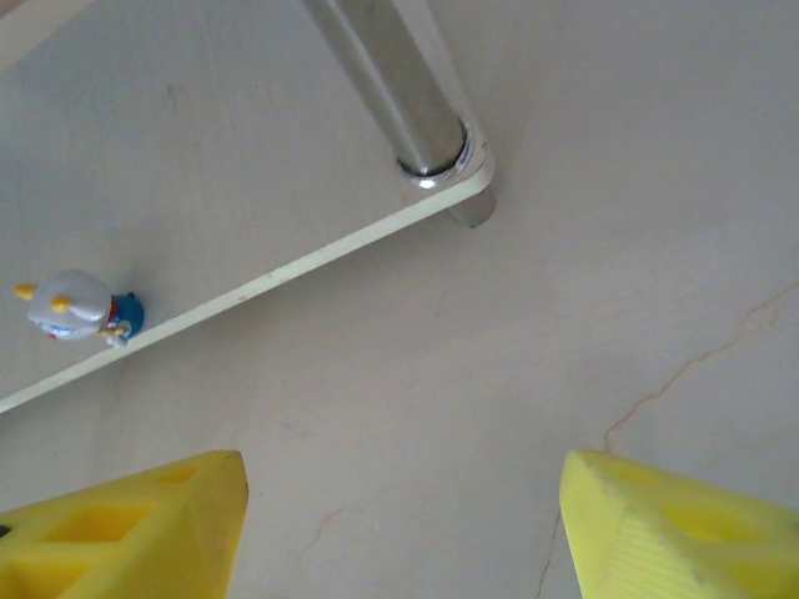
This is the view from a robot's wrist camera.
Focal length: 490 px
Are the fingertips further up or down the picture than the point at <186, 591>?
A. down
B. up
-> B. up
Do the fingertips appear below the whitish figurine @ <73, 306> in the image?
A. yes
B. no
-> A. yes
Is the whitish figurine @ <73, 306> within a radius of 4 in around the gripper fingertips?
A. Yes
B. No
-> B. No
